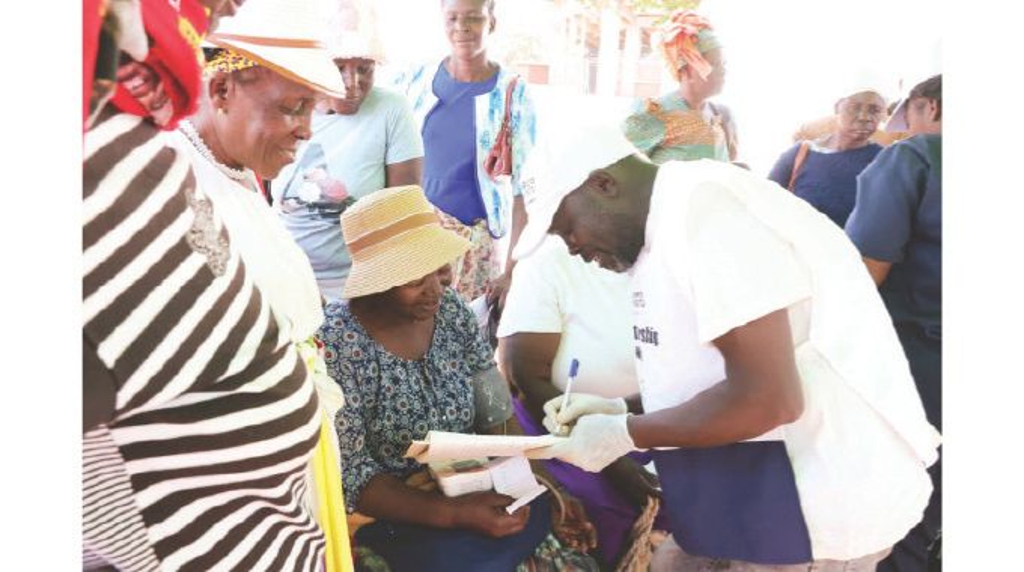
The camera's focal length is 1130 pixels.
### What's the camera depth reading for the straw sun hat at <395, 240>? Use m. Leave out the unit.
2.26

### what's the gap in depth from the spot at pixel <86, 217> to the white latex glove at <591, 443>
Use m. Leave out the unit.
0.95

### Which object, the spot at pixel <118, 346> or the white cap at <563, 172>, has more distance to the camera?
white cap at <563, 172>

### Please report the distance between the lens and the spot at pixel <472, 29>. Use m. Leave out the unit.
3.18

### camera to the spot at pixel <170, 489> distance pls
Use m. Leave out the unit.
1.22

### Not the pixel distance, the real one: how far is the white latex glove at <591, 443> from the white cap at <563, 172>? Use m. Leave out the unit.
0.51

